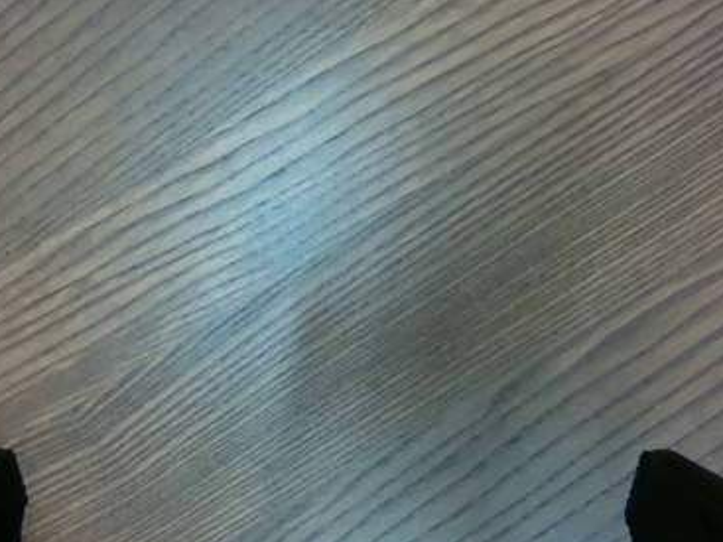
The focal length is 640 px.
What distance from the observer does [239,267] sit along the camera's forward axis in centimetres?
29.1

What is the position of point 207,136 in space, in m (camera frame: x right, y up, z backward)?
(-0.071, 0.062, -0.288)

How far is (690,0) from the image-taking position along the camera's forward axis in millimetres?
286

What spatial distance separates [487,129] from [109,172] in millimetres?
174

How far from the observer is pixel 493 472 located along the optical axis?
11.65 inches

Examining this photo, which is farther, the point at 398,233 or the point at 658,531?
the point at 398,233

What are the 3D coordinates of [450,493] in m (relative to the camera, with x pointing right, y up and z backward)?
(0.040, -0.101, -0.296)

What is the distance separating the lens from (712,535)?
3.11 inches

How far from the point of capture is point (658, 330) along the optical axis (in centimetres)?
29.3

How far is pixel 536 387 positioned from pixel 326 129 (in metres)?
0.150

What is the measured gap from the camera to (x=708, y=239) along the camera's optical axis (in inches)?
11.47

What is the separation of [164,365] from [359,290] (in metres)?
0.097

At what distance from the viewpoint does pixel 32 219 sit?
0.949 feet

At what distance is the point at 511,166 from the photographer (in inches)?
11.40

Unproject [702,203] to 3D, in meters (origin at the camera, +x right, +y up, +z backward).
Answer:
(0.150, 0.030, -0.291)

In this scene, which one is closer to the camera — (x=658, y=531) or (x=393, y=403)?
(x=658, y=531)

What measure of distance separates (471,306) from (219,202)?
12.4cm

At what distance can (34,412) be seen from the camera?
293 millimetres

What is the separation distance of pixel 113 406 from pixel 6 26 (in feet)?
0.609
